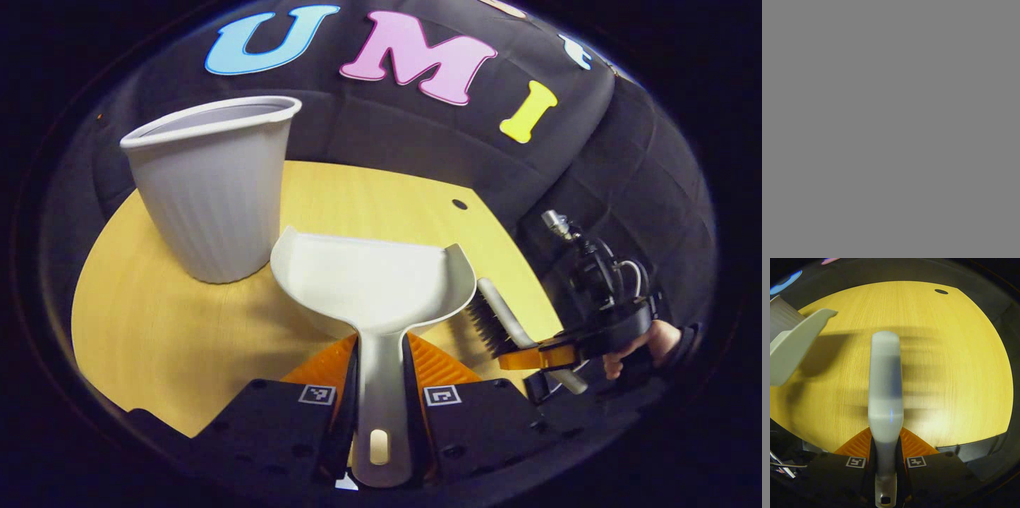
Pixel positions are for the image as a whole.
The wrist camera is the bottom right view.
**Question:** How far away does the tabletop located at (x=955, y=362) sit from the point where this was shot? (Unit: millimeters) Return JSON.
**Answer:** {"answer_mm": 186}

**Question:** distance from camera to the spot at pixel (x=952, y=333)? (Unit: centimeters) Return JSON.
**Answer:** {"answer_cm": 19.5}

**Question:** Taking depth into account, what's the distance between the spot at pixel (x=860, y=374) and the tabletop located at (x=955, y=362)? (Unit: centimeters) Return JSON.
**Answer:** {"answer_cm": 18.0}

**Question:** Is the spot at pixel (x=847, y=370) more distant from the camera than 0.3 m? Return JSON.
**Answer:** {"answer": false}

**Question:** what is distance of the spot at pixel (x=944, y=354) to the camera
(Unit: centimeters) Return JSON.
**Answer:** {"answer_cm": 18.7}

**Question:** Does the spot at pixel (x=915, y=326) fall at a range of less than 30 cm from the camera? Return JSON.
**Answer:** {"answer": true}

